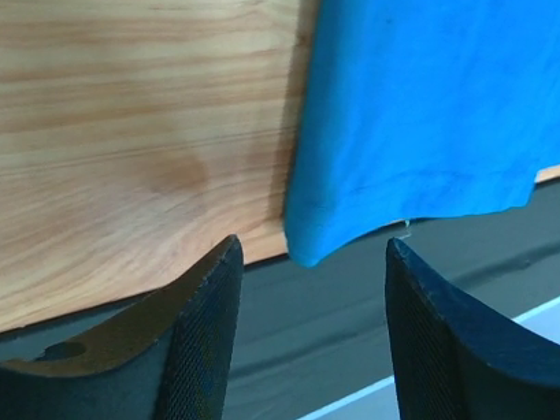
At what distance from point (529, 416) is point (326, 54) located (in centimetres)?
10.4

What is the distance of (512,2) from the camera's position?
0.505 ft

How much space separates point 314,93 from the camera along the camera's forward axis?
14.2cm

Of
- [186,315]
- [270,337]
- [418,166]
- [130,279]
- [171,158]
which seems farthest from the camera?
[270,337]

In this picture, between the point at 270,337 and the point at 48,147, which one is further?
the point at 270,337

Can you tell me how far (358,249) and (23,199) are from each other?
11.9 centimetres

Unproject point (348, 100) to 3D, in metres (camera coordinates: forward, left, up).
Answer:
(0.145, -0.019, 0.030)

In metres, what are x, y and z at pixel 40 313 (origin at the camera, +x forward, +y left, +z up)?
(0.153, 0.065, -0.028)

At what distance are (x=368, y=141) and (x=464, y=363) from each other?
101mm

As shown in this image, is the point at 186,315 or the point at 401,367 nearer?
the point at 186,315

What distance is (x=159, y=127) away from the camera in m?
0.13

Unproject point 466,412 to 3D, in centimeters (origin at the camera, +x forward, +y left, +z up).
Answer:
(6.9, -2.4, -2.6)

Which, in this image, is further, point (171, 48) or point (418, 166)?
point (418, 166)

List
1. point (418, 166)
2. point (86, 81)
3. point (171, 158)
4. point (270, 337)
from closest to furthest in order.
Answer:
point (86, 81), point (171, 158), point (418, 166), point (270, 337)

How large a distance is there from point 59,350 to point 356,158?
107 millimetres

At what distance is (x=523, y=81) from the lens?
0.587 ft

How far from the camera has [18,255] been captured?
0.447 feet

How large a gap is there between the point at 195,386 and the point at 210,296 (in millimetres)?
18

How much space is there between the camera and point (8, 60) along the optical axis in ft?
0.34

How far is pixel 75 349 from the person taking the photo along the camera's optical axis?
0.242 ft

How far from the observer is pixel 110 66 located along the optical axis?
115mm

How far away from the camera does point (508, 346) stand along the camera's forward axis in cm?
7.3

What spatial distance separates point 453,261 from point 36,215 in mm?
186
